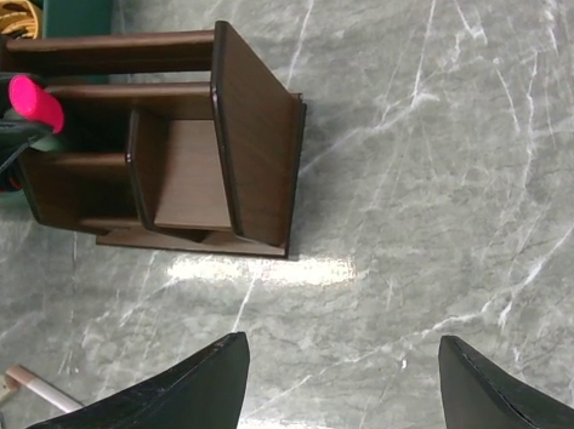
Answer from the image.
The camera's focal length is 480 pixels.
1. In a straight line, how far is the bright pink marker from the fingertips? Use millimetres.
285
